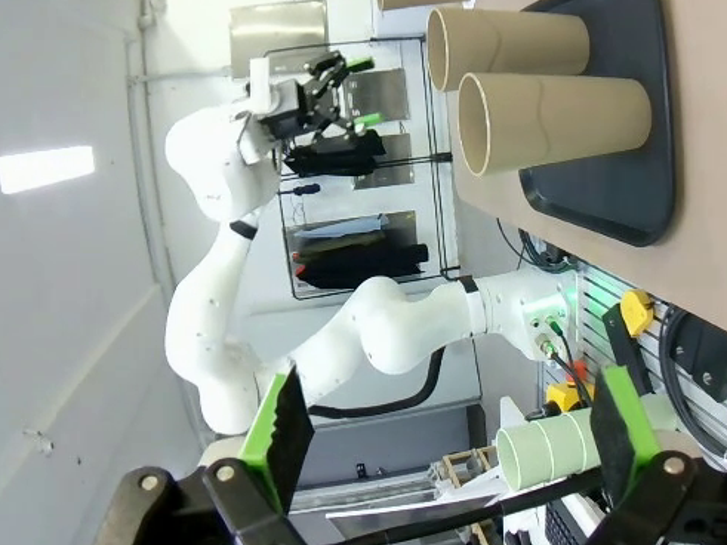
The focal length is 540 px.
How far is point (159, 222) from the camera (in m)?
3.887
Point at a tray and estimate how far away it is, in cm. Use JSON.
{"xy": [618, 196], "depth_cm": 52.3}
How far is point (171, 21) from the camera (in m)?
3.887
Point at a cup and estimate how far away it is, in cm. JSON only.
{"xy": [470, 40], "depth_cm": 47.8}
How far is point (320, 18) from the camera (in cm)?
403.3
